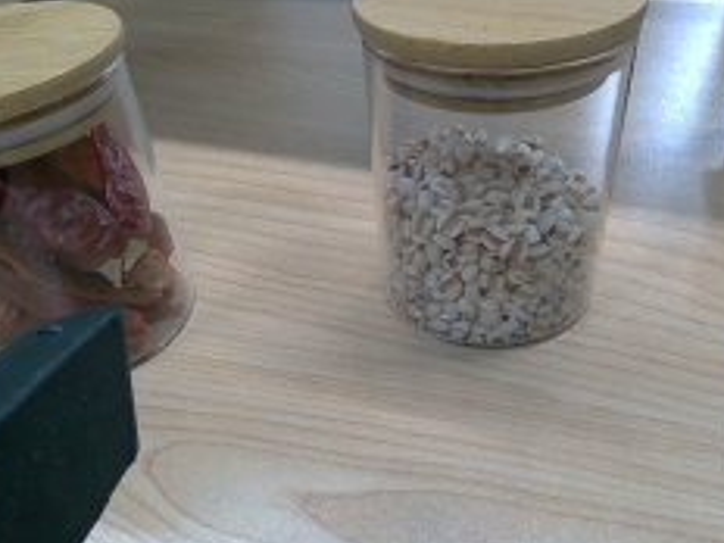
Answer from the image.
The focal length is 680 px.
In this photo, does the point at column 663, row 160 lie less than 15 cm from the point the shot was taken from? no
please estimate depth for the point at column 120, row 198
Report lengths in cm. ~18.2 cm
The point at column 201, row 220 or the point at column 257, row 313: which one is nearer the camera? the point at column 257, row 313
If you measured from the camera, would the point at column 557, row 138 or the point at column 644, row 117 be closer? the point at column 557, row 138
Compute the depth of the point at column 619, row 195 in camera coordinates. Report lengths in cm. ~25.8 cm
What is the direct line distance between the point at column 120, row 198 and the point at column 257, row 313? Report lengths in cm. ~5.8 cm
